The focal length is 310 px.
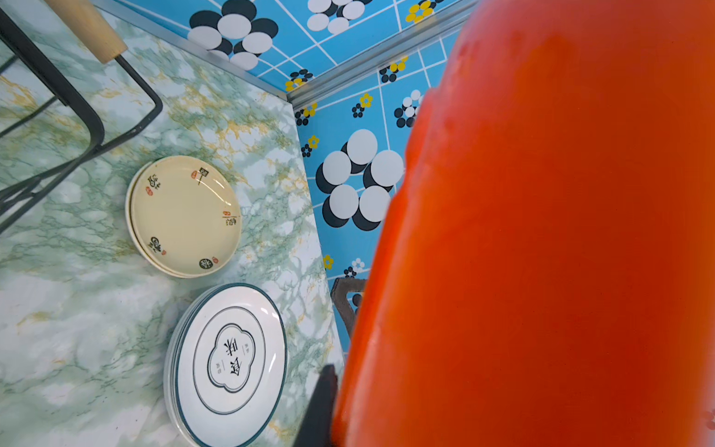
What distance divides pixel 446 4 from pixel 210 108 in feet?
1.578

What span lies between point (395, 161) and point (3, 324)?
0.613 meters

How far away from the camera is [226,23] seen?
0.497 m

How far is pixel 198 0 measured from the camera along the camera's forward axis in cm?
44.2

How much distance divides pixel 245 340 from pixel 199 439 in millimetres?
113

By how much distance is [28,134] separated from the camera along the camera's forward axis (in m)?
0.285

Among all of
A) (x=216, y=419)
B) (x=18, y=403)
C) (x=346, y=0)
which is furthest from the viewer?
(x=346, y=0)

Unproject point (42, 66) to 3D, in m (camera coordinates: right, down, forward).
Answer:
(-0.197, -0.091, 0.183)

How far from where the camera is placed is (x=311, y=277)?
25.81 inches

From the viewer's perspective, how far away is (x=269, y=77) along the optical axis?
67.3 centimetres

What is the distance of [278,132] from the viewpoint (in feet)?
2.131

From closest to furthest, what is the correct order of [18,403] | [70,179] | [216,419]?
1. [18,403]
2. [70,179]
3. [216,419]

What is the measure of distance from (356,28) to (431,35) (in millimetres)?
160

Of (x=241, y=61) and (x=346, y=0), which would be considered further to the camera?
(x=241, y=61)

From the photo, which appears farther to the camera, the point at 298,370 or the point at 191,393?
the point at 298,370

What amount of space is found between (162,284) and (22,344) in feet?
0.408

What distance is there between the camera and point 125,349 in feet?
1.070

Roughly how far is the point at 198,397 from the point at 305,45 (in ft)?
1.908

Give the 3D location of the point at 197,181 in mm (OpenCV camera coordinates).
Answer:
(-225, -57, 429)

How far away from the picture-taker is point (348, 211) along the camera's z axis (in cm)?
74.0

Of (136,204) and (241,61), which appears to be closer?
(136,204)

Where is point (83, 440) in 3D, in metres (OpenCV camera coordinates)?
(-0.246, 0.181, 0.286)

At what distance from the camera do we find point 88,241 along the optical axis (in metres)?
0.313
